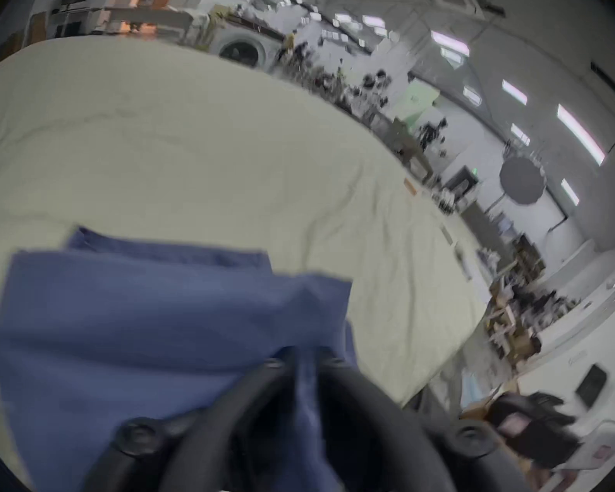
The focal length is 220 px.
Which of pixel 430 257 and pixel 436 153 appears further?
pixel 436 153

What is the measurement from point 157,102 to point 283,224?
0.271 meters

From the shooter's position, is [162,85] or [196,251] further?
[162,85]

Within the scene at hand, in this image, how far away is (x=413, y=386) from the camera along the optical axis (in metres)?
0.207

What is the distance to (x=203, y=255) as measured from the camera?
151 mm

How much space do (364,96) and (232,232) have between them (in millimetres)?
5412

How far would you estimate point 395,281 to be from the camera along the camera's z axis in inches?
11.67

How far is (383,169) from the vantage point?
0.678 m

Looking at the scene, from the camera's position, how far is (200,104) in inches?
11.27

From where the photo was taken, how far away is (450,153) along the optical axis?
3859mm

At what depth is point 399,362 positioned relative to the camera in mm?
213

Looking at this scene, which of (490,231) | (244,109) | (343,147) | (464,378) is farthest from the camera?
(490,231)

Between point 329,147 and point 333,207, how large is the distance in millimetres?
248

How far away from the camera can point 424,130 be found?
12.152ft

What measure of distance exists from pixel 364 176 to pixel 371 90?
5.017 metres

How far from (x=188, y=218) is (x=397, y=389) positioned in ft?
0.877

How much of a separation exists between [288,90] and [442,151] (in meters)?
4.568

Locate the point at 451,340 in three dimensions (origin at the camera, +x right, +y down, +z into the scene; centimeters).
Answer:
(25.0, 16.3, 30.4)

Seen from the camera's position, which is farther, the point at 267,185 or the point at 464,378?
the point at 464,378

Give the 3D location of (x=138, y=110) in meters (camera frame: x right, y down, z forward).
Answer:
(-0.222, -0.180, 0.196)

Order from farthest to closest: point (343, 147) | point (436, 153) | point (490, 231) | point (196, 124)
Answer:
point (436, 153) → point (490, 231) → point (343, 147) → point (196, 124)

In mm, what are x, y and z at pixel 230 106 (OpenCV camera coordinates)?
(-142, -260, 339)

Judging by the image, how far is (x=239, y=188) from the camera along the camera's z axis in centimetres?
22.2
